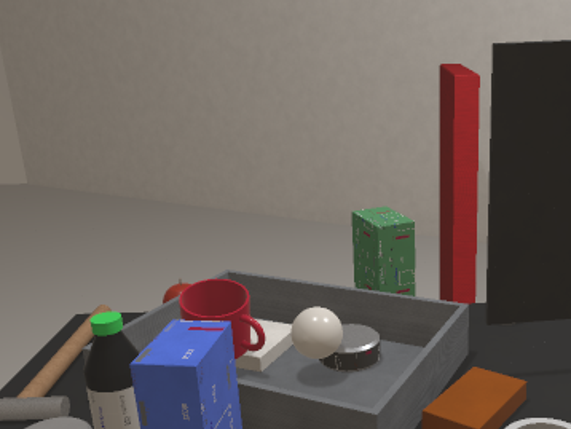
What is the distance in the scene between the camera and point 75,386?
94.8 cm

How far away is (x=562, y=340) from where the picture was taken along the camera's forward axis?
956 mm

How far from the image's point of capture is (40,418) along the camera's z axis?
866 millimetres

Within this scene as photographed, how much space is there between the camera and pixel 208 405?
2.151 feet

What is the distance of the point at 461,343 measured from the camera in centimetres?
90.9

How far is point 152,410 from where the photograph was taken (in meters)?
0.653

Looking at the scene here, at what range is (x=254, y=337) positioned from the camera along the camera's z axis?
3.253ft

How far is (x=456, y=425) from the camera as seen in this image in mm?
738
